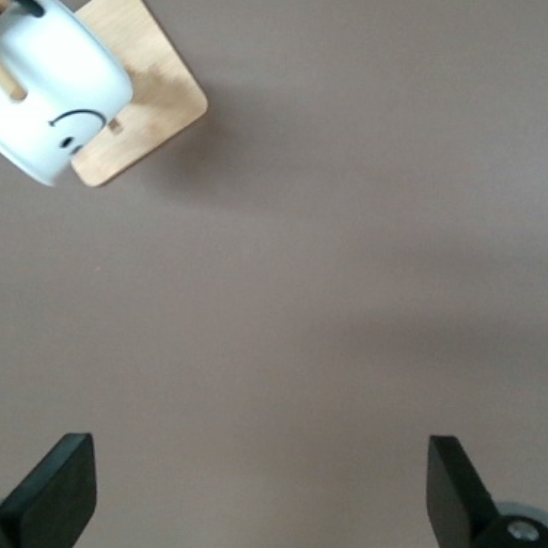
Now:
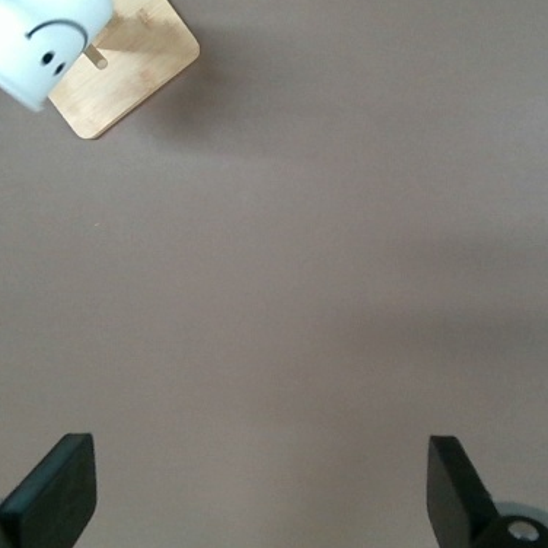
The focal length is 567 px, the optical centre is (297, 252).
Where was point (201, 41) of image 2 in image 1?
[210, 97]
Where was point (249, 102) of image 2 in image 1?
[253, 158]
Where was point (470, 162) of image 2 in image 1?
[463, 225]
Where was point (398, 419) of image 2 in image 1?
[384, 469]
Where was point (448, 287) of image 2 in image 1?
[437, 344]
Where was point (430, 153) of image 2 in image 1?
[426, 215]
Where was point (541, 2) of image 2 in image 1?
[536, 77]
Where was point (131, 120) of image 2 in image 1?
[137, 169]
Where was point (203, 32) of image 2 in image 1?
[212, 88]
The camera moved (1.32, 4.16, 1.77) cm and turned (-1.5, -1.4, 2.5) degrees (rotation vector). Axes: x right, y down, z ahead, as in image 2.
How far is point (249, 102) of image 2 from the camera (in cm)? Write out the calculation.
In image 1: (253, 158)
Lens distortion: small
With the camera's turn undone = (253, 158) rotated by (1.5, 1.4, -2.5) degrees = (262, 145)
Parallax in y = 145 − 102 = 43 px
Pixels from centre = 145 − 252 = -107 px
Depth = (focal length × move down − pixels from centre × move ahead) / parallax = (567 × 4.16 − (-107) × 1.77) / 43 = (2358.72 − (-189.39)) / 43 = 2548.11 / 43 = 59.3 cm
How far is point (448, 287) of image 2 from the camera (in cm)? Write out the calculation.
In image 1: (437, 344)
Lens distortion: small
With the camera's turn undone = (437, 344) rotated by (1.5, 1.4, -2.5) degrees = (455, 323)
Parallax in y = 323 − 287 = 36 px
Pixels from centre = 323 − 252 = 71 px
Depth = (focal length × move down − pixels from centre × move ahead) / parallax = (567 × 4.16 − 71 × 1.77) / 36 = (2358.72 − 125.67) / 36 = 2233.05 / 36 = 62.0 cm
